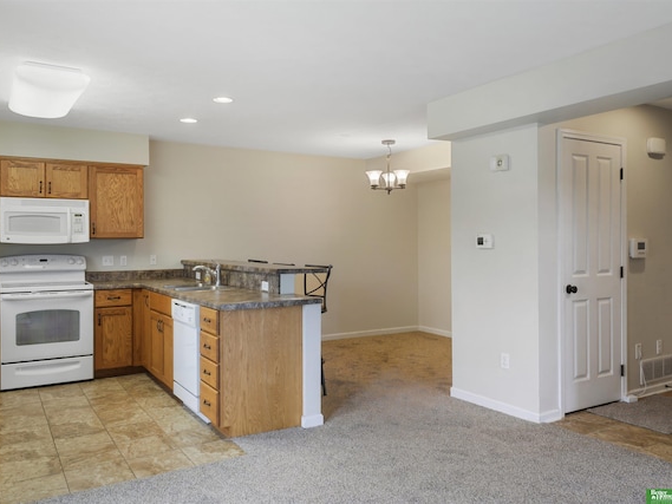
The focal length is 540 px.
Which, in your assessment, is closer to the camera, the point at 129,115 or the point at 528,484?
the point at 528,484

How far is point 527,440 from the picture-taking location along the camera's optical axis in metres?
3.47

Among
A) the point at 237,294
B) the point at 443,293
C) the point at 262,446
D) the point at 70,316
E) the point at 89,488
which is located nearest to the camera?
the point at 89,488

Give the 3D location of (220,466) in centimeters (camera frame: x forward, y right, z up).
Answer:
(305, -65, -121)

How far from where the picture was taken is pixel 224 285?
5.00 meters

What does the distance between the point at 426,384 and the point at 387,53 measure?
2910mm

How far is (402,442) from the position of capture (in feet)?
11.3

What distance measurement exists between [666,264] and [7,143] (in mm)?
5907

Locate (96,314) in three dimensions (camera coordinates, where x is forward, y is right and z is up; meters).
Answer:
(5.01, -2.23, -0.58)

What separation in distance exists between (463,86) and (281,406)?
8.50ft

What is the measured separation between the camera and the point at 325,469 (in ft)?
9.90

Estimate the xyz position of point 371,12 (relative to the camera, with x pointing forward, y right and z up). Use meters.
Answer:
(2.66, 0.17, 1.17)

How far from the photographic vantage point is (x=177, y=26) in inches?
110

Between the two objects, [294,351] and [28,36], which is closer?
[28,36]

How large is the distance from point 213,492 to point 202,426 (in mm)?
1040

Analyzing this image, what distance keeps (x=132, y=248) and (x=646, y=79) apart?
475 cm

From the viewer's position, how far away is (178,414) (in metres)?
3.97

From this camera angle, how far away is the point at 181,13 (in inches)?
104

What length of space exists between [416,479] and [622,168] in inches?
120

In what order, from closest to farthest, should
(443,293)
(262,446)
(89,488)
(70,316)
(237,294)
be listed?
(89,488) < (262,446) < (237,294) < (70,316) < (443,293)

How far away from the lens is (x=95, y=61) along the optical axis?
11.0ft

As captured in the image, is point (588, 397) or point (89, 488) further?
point (588, 397)

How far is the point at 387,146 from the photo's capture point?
6244 millimetres
